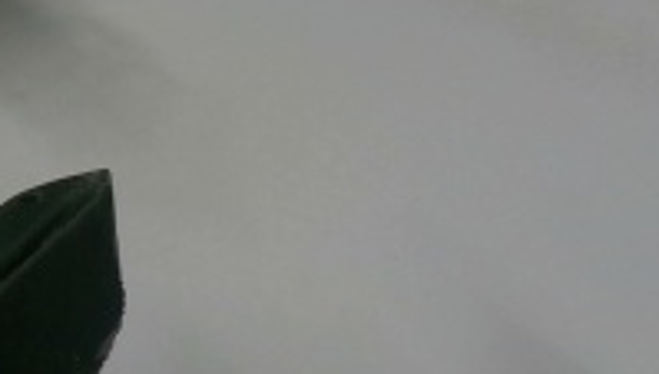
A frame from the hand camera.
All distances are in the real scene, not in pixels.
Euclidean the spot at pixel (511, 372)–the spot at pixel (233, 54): 18.4cm
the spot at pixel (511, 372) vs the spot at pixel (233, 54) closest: The spot at pixel (511, 372)
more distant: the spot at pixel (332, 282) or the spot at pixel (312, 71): The spot at pixel (312, 71)
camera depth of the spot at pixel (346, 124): 27.3cm
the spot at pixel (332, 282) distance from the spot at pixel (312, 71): 11.8cm
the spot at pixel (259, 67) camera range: 30.2cm
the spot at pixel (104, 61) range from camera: 30.6cm
